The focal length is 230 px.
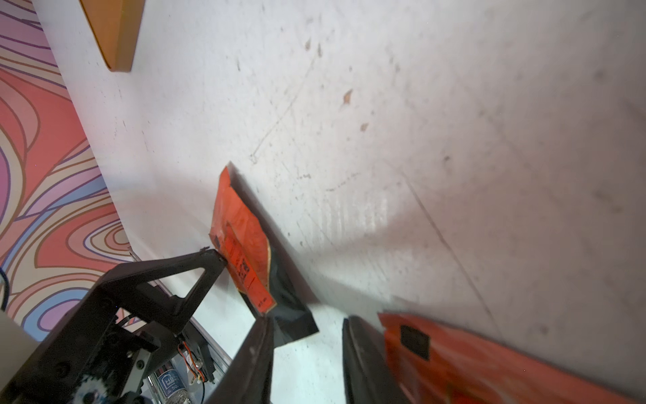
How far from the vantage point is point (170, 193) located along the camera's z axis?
20.6 cm

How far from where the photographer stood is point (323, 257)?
9.8 centimetres

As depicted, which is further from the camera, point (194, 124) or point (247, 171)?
point (194, 124)

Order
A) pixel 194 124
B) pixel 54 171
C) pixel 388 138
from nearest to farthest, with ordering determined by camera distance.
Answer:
pixel 388 138
pixel 194 124
pixel 54 171

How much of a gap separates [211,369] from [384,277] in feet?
1.093

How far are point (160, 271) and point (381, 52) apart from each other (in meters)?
0.177

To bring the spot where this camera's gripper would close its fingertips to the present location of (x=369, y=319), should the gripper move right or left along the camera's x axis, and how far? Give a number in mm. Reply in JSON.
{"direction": "right", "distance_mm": 23}

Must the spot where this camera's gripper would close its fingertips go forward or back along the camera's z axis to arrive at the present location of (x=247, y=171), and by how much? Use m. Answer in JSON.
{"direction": "forward", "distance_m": 0.020}

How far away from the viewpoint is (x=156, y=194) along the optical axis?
239mm

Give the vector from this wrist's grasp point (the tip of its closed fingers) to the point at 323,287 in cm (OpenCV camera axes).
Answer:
(0.4, -1.4, 0.9)

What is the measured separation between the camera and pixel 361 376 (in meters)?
0.066

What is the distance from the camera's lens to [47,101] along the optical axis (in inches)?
17.16

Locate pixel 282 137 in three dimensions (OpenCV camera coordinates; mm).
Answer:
(-12, -24, 91)

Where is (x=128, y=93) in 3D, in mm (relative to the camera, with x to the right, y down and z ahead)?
(-160, -89, 197)

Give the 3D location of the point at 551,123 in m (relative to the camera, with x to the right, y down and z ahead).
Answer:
(0.046, -0.014, 0.043)

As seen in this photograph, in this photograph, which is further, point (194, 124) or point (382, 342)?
point (194, 124)

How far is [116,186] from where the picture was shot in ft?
1.269

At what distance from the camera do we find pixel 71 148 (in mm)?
465

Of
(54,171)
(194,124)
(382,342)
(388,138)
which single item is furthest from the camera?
(54,171)

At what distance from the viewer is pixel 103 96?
260 millimetres

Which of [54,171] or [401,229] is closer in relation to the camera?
[401,229]

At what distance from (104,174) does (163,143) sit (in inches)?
15.42

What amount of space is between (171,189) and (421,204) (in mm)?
210

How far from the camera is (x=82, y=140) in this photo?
0.475 meters

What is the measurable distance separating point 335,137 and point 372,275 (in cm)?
4.8

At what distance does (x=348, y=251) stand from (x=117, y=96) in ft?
0.891

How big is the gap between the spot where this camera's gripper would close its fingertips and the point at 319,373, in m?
0.056
